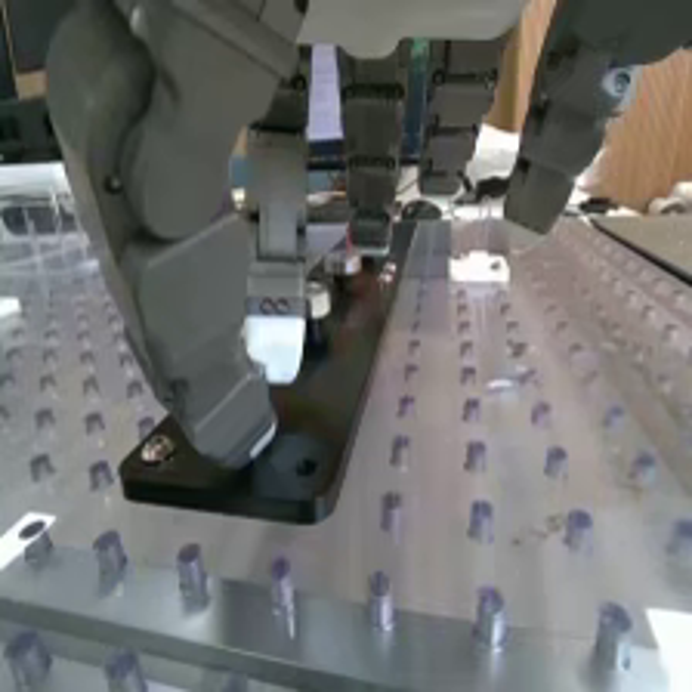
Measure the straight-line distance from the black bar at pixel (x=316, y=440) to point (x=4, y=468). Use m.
Just about 0.112 m.
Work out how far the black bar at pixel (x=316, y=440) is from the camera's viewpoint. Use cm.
Depth: 13.6 cm.
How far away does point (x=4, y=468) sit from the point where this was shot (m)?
Maybe 0.148 m.
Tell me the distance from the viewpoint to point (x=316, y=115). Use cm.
Around 117.1 cm.
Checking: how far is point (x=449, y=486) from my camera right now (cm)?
12.7 cm.
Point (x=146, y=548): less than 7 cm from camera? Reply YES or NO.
NO
